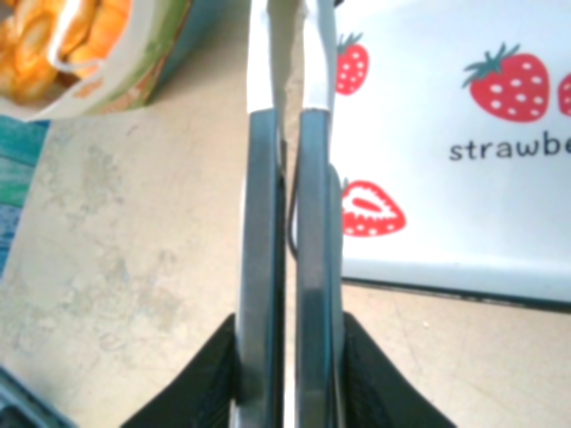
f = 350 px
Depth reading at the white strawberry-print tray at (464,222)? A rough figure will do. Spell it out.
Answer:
two hundred thirty-eight millimetres
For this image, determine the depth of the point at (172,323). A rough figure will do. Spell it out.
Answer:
three hundred sixty-one millimetres
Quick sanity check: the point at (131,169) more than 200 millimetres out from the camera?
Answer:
yes
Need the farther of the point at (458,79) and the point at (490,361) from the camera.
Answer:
the point at (458,79)
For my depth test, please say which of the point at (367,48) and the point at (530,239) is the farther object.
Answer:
the point at (367,48)
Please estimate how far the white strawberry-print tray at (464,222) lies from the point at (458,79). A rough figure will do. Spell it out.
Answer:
one hundred twelve millimetres
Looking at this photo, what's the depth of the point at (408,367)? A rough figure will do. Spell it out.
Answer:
two hundred thirty-nine millimetres
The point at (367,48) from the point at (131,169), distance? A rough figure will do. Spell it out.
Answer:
three hundred twenty-nine millimetres
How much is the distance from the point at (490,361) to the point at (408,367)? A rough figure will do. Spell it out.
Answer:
fifty millimetres
